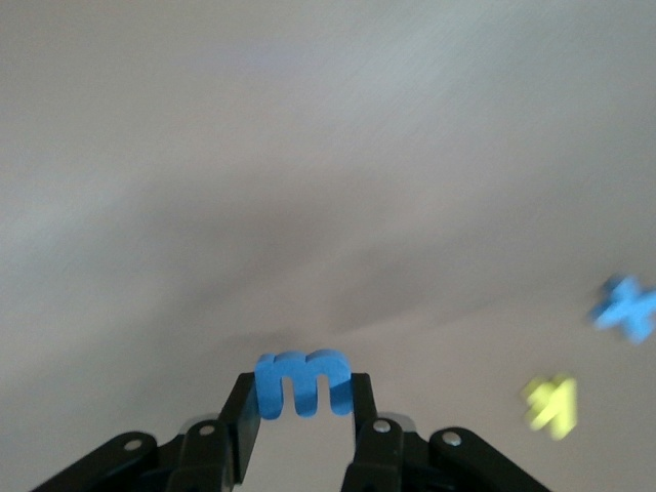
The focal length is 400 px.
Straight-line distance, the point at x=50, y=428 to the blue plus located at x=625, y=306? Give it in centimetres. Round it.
32 cm
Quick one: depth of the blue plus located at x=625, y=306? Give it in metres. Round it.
0.21 m
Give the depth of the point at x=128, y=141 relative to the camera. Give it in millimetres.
184 mm
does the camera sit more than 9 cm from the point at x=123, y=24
yes
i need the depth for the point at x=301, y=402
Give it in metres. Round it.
0.15 m
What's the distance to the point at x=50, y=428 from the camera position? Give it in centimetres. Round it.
22 cm
